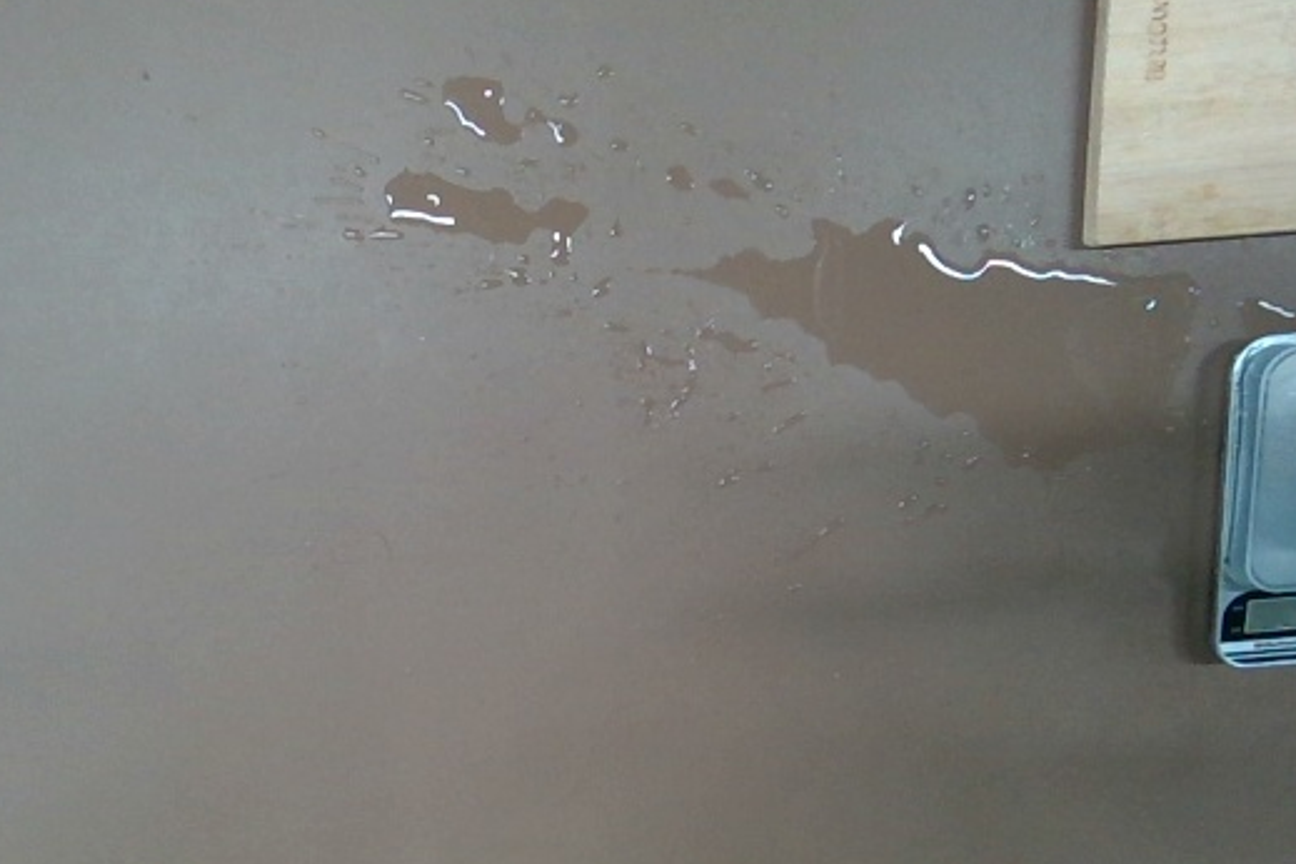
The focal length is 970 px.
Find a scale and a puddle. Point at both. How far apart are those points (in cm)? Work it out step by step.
Scale: pixel (1269, 548), depth ≈ 56.9 cm
Puddle: pixel (1060, 360), depth ≈ 58.3 cm
Gap in the image plane ≈ 16.4 cm
Depth gap = 58.3 - 56.9 = 1.4 cm
Straight-line distance = √(gap in the image plane² + depth gap²) = √(16.4² + 1.4²) = 16.5 cm
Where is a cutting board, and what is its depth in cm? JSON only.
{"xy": [1209, 53], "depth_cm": 52.8}
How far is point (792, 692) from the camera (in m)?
0.645
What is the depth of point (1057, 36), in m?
0.538
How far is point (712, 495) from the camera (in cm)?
61.5
